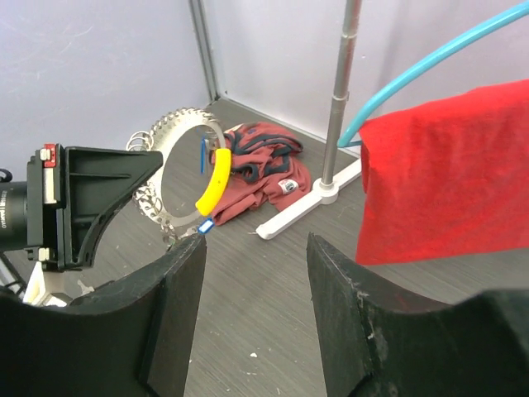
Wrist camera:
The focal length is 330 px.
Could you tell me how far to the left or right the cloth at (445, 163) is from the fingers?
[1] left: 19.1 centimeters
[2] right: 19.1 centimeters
2
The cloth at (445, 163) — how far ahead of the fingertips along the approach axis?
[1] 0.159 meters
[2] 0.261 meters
1
